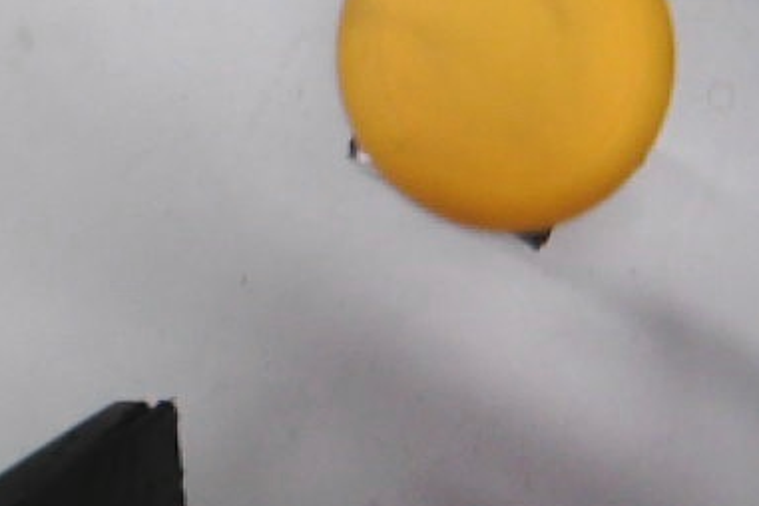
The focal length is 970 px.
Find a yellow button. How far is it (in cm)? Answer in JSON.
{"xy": [508, 40], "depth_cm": 10.7}
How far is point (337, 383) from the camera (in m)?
0.177
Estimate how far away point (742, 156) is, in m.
0.186
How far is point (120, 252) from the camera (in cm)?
17.4
